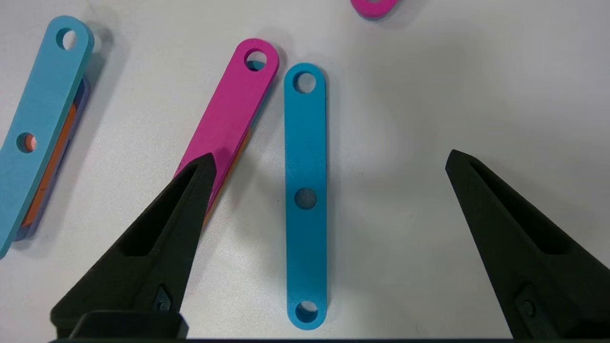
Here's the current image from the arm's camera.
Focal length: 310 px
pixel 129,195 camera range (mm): 148
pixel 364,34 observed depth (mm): 139
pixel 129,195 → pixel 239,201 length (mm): 54
